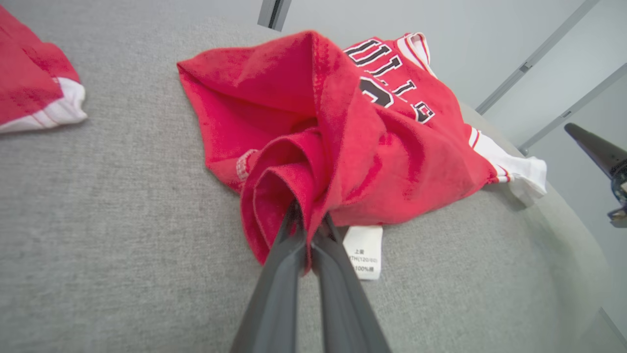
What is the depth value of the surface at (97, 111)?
123mm
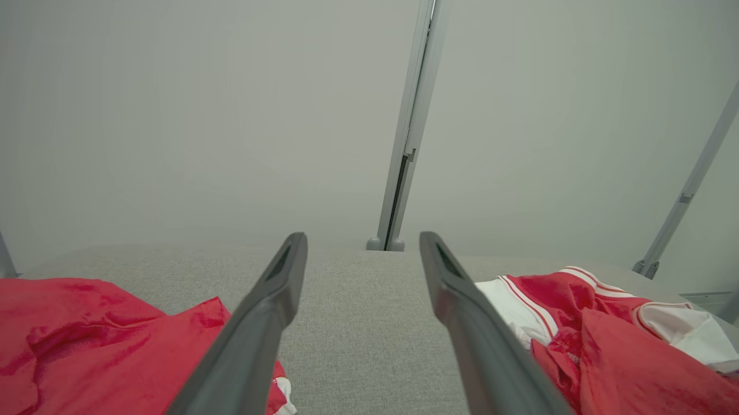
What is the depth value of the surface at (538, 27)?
650mm
